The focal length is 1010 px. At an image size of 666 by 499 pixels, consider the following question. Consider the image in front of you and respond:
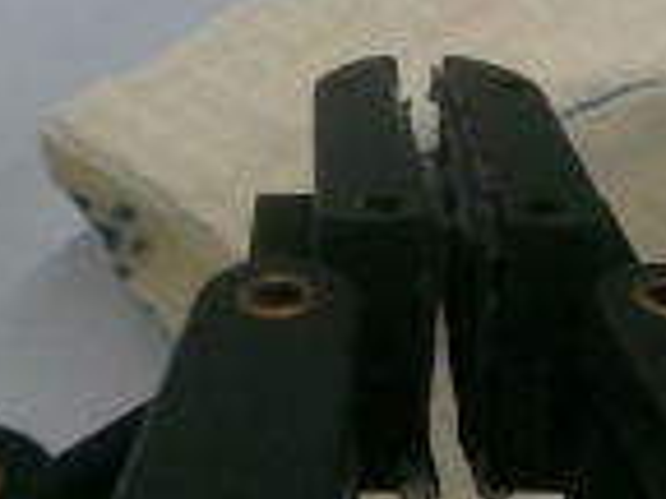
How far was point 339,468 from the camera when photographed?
6.3 centimetres

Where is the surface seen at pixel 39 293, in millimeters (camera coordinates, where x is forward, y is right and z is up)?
(168, -49, -7)

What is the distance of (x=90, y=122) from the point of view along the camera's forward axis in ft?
0.529

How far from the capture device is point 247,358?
7.3cm

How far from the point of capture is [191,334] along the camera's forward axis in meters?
0.075

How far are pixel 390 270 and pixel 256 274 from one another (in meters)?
0.012

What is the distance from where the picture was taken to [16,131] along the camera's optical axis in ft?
0.607

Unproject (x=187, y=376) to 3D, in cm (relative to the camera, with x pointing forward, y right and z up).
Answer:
(7.1, -1.0, -0.9)

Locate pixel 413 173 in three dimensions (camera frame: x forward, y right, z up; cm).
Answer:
(9.0, 0.7, 0.7)

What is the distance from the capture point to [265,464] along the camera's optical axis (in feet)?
0.205

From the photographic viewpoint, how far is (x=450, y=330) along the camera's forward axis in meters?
0.098

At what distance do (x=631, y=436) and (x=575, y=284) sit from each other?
16mm

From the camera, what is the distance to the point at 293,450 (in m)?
0.064

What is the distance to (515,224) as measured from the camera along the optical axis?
82 millimetres

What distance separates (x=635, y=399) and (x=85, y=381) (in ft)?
0.360

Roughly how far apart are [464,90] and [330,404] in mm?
48

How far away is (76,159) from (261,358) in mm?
95
